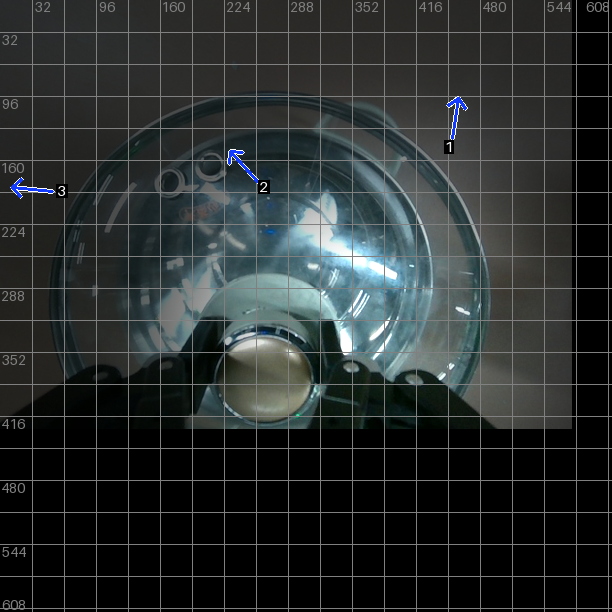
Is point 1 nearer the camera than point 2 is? no
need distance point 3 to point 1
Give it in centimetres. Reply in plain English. ~49.1 cm
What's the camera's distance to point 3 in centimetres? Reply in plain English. Estimated at 36.7 cm.
